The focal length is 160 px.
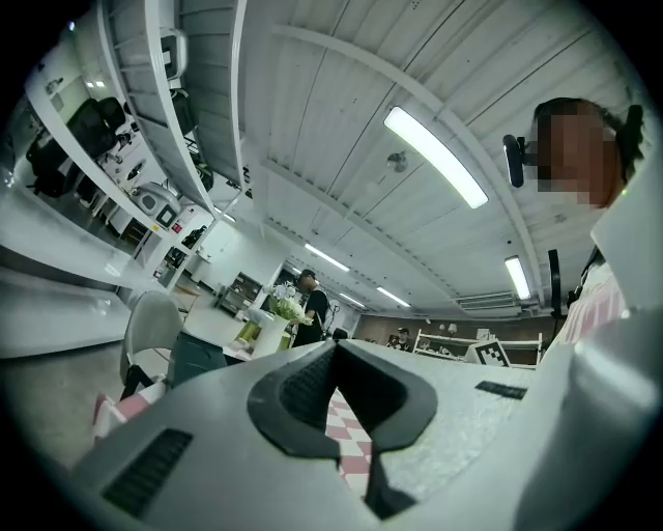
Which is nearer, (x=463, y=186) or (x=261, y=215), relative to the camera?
(x=463, y=186)

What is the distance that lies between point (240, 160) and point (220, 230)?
13.658 ft

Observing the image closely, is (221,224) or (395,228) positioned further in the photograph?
(221,224)

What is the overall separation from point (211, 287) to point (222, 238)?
1558 millimetres

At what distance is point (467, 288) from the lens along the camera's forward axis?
9.791 ft

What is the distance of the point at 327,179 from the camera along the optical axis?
234.0 cm

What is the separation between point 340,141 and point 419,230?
1803mm

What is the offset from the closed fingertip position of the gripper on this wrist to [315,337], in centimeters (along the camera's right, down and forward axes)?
(-22.7, 87.4, 174.0)

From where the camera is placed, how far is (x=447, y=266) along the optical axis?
2.748m

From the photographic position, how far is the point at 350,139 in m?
1.619

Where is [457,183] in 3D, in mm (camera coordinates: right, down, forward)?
(1160, -752, 1146)

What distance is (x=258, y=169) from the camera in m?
2.419

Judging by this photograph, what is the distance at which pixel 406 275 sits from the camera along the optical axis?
12.175ft

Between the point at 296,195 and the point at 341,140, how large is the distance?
1550 millimetres

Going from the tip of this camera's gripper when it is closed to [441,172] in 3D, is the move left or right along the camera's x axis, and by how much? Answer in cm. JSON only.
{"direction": "right", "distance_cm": 98.7}

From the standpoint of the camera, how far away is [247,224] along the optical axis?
4545 mm

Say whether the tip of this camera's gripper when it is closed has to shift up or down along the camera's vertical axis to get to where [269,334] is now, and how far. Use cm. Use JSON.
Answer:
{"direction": "down", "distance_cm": 28.0}

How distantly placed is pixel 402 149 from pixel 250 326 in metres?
2.787

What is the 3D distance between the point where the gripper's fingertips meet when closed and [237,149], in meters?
1.567

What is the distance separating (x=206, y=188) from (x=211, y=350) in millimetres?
1543

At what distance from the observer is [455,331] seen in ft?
10.541

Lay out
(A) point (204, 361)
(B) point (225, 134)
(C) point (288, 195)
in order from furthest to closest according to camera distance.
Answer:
(C) point (288, 195) > (B) point (225, 134) > (A) point (204, 361)

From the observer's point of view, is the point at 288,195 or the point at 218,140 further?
the point at 288,195

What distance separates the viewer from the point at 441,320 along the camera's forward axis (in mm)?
3886

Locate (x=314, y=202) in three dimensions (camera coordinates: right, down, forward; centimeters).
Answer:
(-36.5, -119.4, 295.8)

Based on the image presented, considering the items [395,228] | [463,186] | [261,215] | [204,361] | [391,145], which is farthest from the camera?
[261,215]

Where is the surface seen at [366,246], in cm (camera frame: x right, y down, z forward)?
(74.1, -38.5, 345.1)
